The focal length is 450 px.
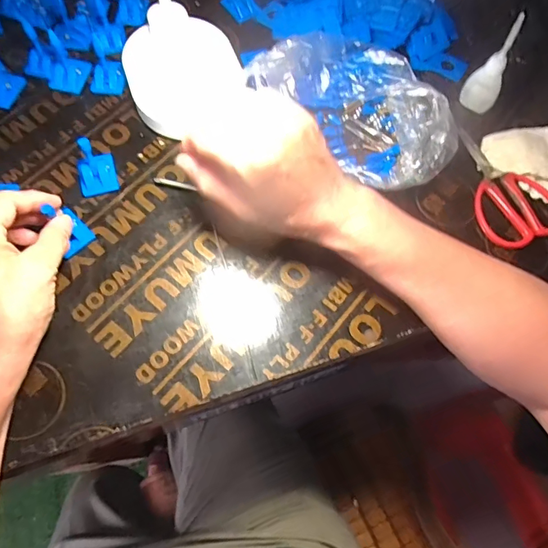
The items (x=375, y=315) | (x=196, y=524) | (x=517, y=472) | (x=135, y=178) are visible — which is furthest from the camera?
(x=517, y=472)

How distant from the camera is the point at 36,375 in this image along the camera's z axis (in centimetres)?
38.1

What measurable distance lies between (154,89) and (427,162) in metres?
0.292

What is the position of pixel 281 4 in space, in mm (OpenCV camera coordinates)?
(9, -333, 559)

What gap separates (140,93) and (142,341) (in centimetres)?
26.1

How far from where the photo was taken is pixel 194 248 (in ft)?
1.418

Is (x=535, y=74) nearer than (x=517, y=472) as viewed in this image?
Yes

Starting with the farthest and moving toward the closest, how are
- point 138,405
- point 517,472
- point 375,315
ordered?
point 517,472
point 375,315
point 138,405

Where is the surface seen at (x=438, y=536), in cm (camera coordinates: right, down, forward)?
(24.9, 39.7, 68.4)

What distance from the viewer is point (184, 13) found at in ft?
1.576

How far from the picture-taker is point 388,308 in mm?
416

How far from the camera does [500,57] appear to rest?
1.494 ft

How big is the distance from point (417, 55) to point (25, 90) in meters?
0.451

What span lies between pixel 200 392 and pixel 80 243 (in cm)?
18.0

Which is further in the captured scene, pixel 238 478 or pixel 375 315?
pixel 238 478

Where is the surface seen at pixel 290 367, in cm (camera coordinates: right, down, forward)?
(1.4, 8.1, 39.3)

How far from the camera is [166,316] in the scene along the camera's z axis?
40.6cm

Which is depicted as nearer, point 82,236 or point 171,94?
point 82,236

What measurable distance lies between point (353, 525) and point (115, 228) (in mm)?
505

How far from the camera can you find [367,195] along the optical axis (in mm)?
382

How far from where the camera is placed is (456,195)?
46.5 centimetres

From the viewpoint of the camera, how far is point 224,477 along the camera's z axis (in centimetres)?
57.2

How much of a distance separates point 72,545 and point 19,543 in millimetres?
553
